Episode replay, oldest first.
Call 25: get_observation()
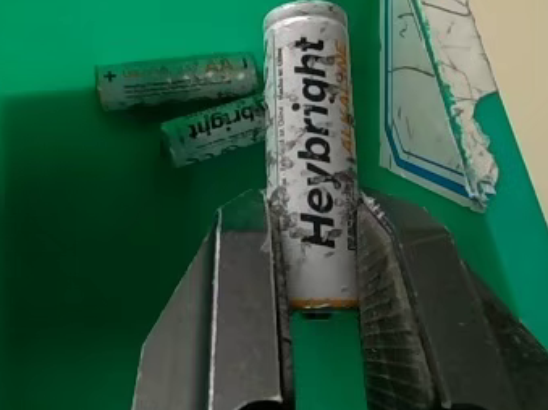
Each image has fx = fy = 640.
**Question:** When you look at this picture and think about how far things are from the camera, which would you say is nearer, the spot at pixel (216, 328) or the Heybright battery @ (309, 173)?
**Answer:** spot at pixel (216, 328)

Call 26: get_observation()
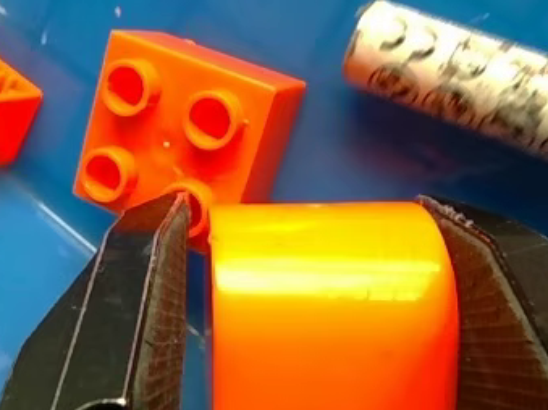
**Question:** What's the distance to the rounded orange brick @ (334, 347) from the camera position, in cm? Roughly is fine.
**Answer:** 8

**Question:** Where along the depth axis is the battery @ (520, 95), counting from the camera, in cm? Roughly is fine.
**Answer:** 10

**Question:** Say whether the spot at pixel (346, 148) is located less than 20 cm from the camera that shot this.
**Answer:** Yes

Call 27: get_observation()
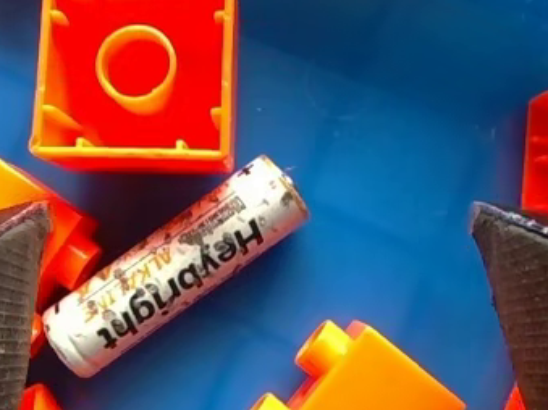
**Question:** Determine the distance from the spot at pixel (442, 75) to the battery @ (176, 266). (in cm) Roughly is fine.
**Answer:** 7

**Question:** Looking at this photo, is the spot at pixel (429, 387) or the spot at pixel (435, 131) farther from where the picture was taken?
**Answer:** spot at pixel (435, 131)

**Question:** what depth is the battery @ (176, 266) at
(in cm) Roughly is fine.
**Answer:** 11

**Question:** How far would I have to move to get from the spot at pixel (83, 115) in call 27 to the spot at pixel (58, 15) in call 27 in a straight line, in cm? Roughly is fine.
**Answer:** 2

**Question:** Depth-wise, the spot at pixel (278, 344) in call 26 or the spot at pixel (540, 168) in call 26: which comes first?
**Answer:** spot at pixel (278, 344) in call 26

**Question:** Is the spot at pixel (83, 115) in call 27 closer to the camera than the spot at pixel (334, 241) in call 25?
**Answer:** No

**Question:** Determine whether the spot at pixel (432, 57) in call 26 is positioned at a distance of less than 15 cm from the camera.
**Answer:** Yes

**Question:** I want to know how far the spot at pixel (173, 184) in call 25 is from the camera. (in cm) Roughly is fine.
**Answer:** 19

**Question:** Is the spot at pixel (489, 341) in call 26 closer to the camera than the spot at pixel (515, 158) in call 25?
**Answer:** Yes

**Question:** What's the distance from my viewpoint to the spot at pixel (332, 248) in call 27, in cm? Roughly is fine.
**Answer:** 13

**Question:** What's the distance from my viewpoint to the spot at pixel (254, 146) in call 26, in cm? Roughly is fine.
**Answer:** 11

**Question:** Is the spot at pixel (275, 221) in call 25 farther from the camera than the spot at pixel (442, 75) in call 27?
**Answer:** No

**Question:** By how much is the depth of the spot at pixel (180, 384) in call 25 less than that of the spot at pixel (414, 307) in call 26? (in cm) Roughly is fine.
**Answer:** 2

